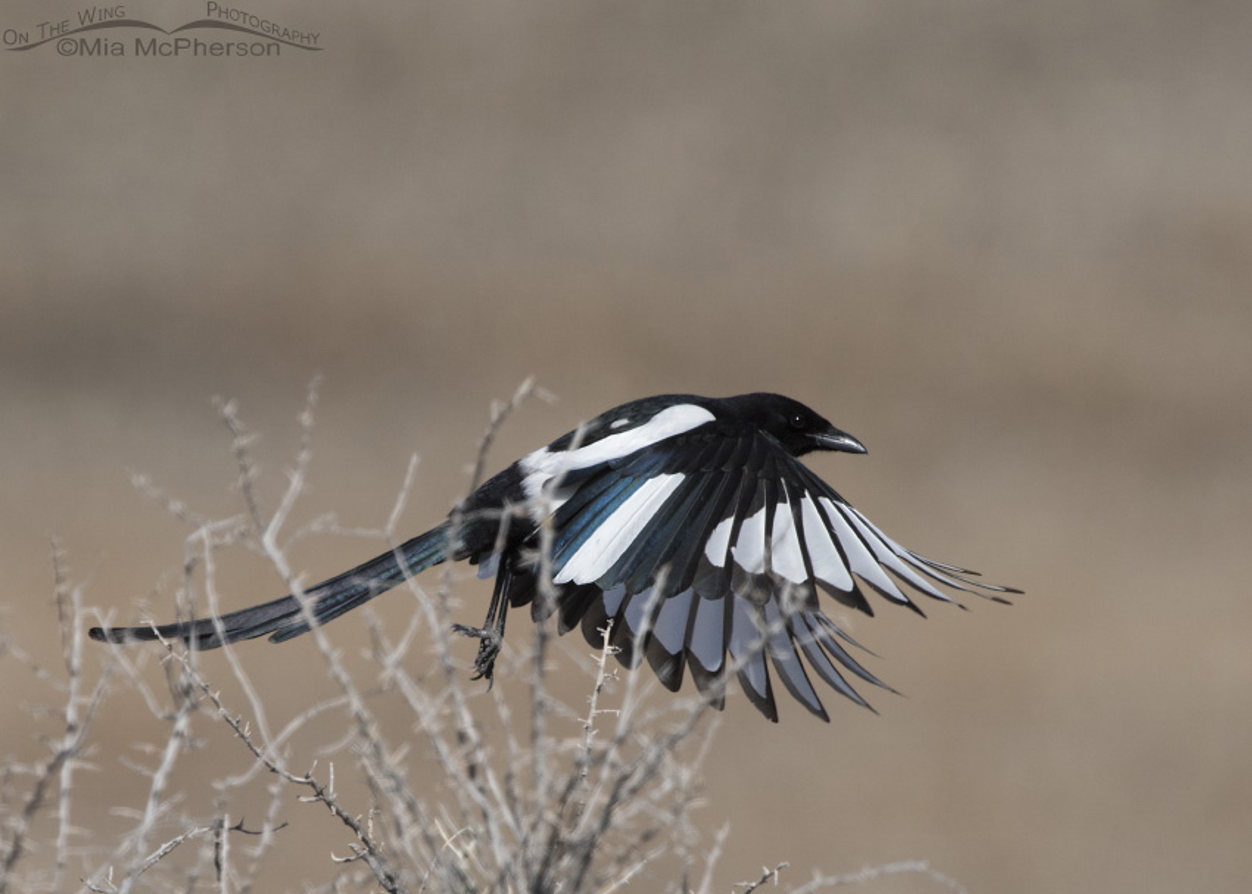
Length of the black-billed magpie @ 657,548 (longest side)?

About 52 cm.

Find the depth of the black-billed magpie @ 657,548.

Estimated at 120 cm.

